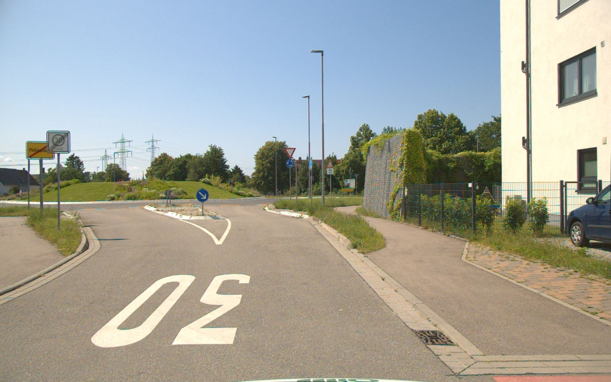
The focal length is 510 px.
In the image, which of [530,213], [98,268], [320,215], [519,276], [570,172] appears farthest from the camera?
[320,215]

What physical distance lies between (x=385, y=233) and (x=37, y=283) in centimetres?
972

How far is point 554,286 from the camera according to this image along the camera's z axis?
7857mm

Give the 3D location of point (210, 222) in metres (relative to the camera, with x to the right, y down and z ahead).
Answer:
(-4.12, 1.36, 21.19)

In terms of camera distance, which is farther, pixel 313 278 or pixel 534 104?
pixel 534 104

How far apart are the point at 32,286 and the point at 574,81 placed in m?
16.6

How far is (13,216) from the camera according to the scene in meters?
28.4

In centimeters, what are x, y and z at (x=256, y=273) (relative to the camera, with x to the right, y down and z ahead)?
(-97, 146, 921)

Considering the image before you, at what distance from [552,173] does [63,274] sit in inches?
617

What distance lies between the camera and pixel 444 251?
11.8 metres

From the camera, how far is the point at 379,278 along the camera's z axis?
883 centimetres

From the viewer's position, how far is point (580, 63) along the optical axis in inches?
643

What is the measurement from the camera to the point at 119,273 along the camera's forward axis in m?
9.55

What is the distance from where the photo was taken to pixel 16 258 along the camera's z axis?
39.6 ft

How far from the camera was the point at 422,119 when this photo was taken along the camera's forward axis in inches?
2991

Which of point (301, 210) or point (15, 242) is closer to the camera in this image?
point (15, 242)

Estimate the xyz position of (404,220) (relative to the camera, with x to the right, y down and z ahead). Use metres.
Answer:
(3.82, 1.27, 20.95)

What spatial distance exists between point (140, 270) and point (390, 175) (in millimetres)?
16264

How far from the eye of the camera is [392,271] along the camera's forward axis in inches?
365

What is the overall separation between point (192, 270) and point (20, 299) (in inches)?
115

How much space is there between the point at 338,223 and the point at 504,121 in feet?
30.9

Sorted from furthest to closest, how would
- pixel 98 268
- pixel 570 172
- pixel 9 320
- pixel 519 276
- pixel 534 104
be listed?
pixel 534 104, pixel 570 172, pixel 98 268, pixel 519 276, pixel 9 320

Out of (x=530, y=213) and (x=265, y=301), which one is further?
(x=530, y=213)
